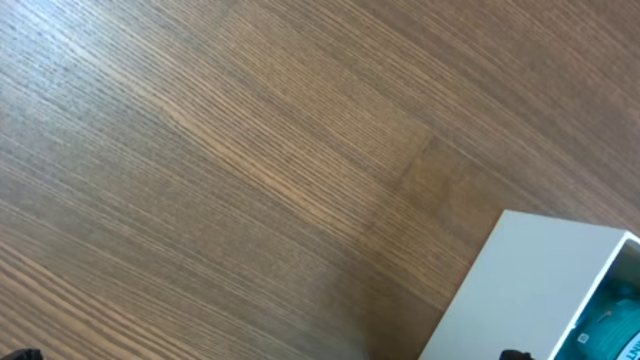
Q1. What distance separates the spot at pixel (527, 276) from the camera? (Unit: mm) Tell me briefly.
A1. About 304 mm.

Q2. What distance separates the spot at pixel (442, 182) from the camera? (Unit: mm) Tell me briefly.
A2. About 350 mm.

Q3. What distance separates the spot at pixel (50, 301) from the camera? (Unit: mm) Tell me briefly.
A3. About 279 mm.

Q4. What distance separates the spot at pixel (314, 359) from the camera? (Unit: mm) Tell me briefly.
A4. About 329 mm.

Q5. What distance separates the spot at pixel (455, 114) from the camera? (Unit: mm) Tell me briefly.
A5. About 351 mm.

Q6. What distance separates the spot at pixel (399, 70) from the camera? (Unit: mm) Tell me briefly.
A6. About 338 mm.

Q7. What's the distance between the spot at pixel (314, 359) and the spot at pixel (527, 276)? (Unit: mm) Tell me briefly.
A7. 152 mm

Q8. Tell me the distance between the camera and the spot at pixel (102, 342). (Unit: mm) Tell me briefly.
A8. The depth is 289 mm.

